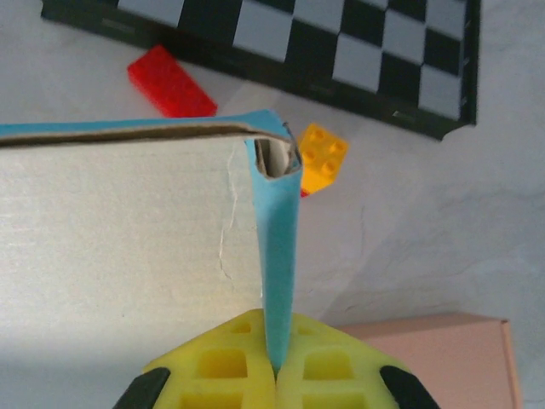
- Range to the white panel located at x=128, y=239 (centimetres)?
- About 15.0cm from the camera.
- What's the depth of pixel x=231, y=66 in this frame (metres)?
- 0.264m.
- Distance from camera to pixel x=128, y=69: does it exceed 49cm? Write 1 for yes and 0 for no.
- 0
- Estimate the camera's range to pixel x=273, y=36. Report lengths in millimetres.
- That's 250mm.
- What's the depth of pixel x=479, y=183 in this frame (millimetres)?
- It's roughly 334mm from the lens.
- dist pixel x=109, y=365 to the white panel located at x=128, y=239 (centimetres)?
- I'd say 6.1cm.
